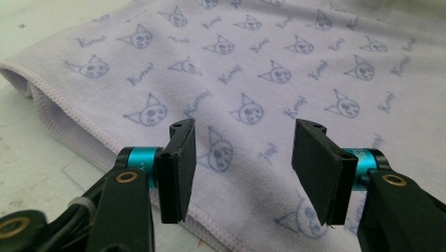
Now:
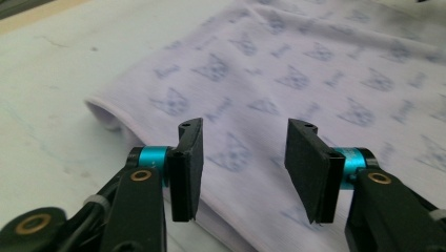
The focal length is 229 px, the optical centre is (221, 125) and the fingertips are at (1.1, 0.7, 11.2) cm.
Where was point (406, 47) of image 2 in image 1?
[328, 16]
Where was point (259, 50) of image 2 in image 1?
[190, 22]
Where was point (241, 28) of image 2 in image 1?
[173, 3]
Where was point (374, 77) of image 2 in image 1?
[298, 42]
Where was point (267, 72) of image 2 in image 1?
[196, 41]
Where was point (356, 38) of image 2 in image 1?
[284, 9]
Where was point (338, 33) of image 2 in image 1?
[268, 5]
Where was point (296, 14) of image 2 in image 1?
out of view
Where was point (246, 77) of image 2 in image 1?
[170, 43]
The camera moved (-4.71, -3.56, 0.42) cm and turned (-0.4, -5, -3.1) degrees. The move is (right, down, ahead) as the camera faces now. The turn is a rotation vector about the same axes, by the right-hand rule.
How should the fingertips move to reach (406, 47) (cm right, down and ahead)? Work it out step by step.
Same point in image 1: (328, 16)
Lens distortion: small
Corrected for the turn = (328, 16) rotated by (0.4, 5, 3.1) degrees = (360, 16)
Disparity in x = 360 - 406 = -46 px
Pixels from centre = 360 - 221 = 139 px
Depth = (focal length * move right - pixels from centre * move ahead) / disparity = (229 * (-4.71) - 139 * 0.42) / (-46) = (-1078.59 - 58.38) / (-46) = -1136.97 / (-46) = 24.7 cm
Right of the camera ≈ 20.2 cm
Down from the camera ≈ -8.6 cm
Offset = (right, down, depth) - fingertips = (20.2, -8.6, 24.7) - (1.1, 0.7, 11.2) = (19.1, -9.3, 13.5) cm
Would the fingertips close on that exact spot? no
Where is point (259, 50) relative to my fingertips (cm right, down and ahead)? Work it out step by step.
Same point in image 1: (190, 22)
Lens distortion: small
Corrected for the turn = (190, 22) rotated by (0.4, 5, 3.1) degrees = (216, 20)
Disparity in x = 216 - 259 = -43 px
Pixels from centre = 216 - 221 = -5 px
Depth = (focal length * move right - pixels from centre * move ahead) / disparity = (229 * (-4.71) - (-5) * 0.42) / (-43) = (-1078.59 - (-2.1)) / (-43) = -1076.49 / (-43) = 25.0 cm
Right of the camera = (x - centre x) * depth / focal length = (259 - 221) * 25.0 / 229 = 4.1 cm
Down from the camera = (y - centre y) * depth / focal length = (50 - 125) * 25.0 / 229 = -8.2 cm
Offset = (right, down, depth) - fingertips = (4.1, -8.2, 25.0) - (1.1, 0.7, 11.2) = (3.0, -8.9, 13.8) cm
Would the fingertips close on that exact spot? no
